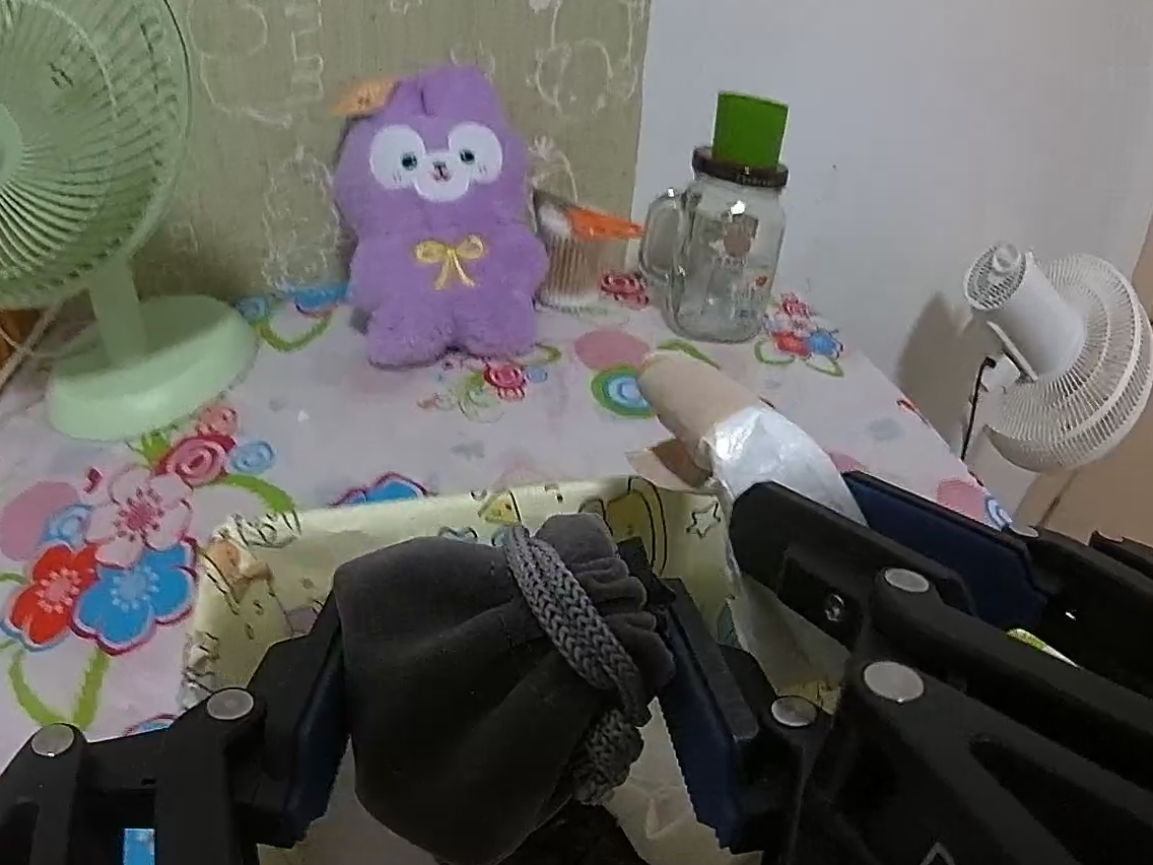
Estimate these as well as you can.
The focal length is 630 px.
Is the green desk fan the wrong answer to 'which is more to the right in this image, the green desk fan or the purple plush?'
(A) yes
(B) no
A
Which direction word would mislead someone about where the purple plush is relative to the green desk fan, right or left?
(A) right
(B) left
B
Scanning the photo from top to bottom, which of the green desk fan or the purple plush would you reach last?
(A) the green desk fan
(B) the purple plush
B
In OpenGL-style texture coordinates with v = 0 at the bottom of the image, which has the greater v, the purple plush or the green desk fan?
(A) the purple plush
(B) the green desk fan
B
